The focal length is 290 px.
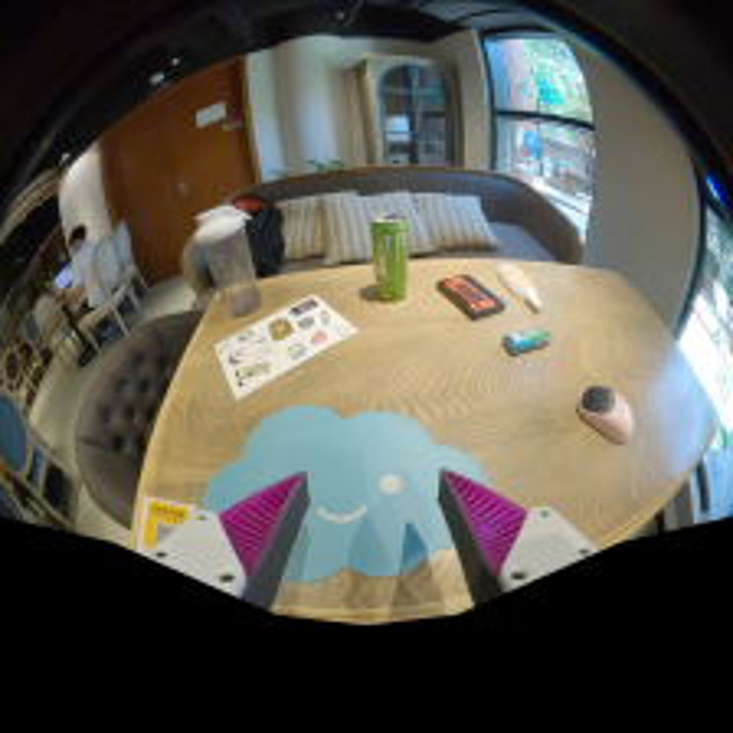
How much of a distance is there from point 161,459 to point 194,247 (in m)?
1.12

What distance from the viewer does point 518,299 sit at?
495 millimetres

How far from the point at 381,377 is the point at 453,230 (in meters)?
1.00

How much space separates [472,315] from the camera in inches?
17.90

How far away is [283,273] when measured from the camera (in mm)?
1127

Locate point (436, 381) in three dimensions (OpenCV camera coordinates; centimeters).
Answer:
(9.3, 2.0, 37.5)

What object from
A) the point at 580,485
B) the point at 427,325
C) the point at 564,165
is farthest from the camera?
the point at 564,165

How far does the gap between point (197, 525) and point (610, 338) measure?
2.111 feet

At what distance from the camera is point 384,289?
19.50 inches

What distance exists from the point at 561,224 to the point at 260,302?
132.5 centimetres

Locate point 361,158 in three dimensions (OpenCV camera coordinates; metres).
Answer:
(-0.054, -2.029, 2.265)

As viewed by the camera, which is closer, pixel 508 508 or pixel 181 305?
pixel 508 508

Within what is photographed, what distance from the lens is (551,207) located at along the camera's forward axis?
3.345 feet

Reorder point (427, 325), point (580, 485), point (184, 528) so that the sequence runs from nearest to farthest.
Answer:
point (184, 528)
point (580, 485)
point (427, 325)

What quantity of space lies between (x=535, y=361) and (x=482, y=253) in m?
0.86

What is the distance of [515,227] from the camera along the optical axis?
4.120ft

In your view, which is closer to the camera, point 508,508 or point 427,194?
point 508,508

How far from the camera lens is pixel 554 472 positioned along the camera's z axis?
26.2cm

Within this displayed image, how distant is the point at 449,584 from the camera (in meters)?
0.20

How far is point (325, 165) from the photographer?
1.99 m

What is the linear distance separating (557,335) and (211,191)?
10.346 ft

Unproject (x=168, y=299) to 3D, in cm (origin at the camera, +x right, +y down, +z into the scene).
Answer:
(-199.5, -66.7, 230.7)

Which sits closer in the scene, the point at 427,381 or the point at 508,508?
the point at 508,508
